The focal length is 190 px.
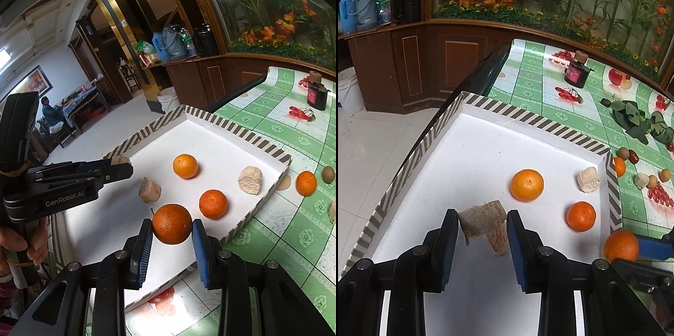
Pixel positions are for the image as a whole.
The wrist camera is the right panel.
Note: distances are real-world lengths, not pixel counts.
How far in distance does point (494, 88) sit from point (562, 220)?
0.27 metres

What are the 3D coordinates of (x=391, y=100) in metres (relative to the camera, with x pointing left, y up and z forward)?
(0.870, 0.531, 1.213)

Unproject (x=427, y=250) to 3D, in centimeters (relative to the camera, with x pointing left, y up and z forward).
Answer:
(3.4, -3.7, 7.4)

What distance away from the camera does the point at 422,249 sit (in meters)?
0.07

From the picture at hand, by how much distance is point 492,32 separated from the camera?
3.141ft

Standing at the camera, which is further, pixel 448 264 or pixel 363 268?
pixel 448 264

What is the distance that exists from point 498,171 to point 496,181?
0.046 ft

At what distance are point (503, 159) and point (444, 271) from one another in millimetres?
171

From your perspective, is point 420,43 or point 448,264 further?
point 420,43

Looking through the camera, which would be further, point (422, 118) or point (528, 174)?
point (422, 118)

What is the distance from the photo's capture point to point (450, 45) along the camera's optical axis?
104.1 centimetres

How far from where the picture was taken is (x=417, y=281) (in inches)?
2.25

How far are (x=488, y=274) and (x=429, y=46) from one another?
4.541ft

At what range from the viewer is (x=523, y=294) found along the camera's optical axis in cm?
14.4

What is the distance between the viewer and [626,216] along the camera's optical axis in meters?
0.23

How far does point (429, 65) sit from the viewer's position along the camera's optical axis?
1.17m

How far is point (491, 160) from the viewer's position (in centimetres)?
22.4
